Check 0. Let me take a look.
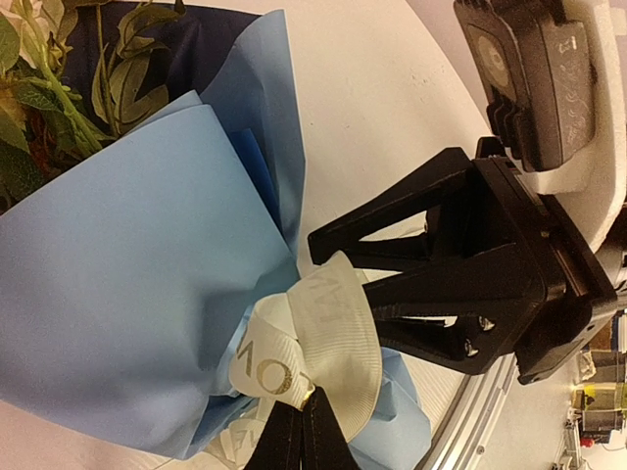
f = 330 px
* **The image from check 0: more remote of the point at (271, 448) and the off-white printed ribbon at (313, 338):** the off-white printed ribbon at (313, 338)
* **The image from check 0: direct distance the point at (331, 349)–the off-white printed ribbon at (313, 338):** 6 mm
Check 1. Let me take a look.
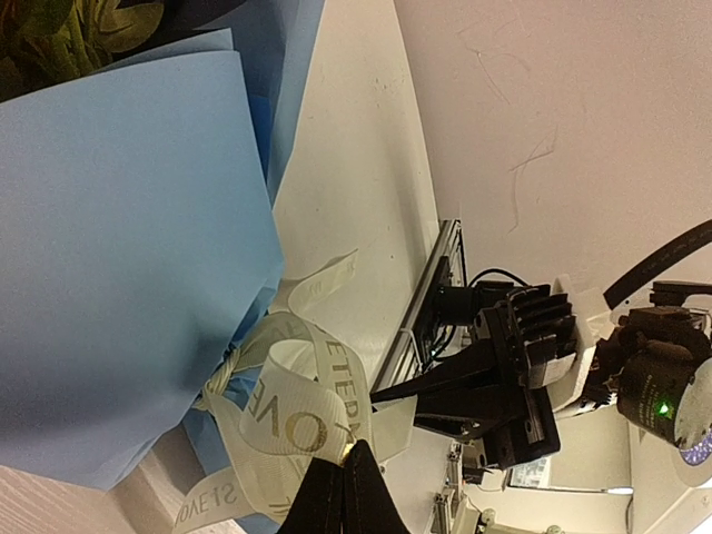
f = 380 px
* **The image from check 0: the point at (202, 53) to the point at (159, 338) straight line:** 195 mm
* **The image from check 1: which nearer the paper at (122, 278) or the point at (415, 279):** the paper at (122, 278)
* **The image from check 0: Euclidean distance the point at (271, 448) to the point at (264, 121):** 139 mm
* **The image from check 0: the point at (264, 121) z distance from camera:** 157 mm
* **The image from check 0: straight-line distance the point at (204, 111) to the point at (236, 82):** 57 mm
